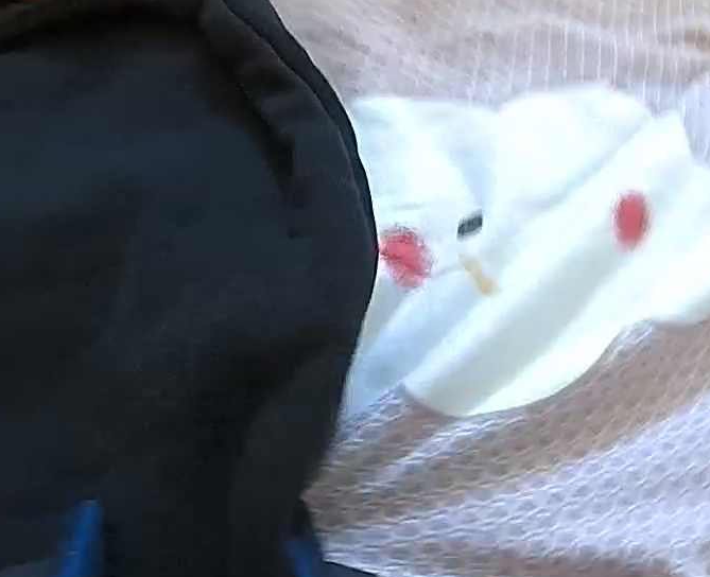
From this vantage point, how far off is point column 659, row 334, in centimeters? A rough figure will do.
about 13 cm
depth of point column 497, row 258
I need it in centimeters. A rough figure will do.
about 15 cm
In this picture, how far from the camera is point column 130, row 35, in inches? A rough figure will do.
about 7 in
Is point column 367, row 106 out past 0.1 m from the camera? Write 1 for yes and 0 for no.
1
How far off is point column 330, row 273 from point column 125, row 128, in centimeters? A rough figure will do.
about 7 cm
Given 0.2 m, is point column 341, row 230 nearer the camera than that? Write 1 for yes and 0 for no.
1
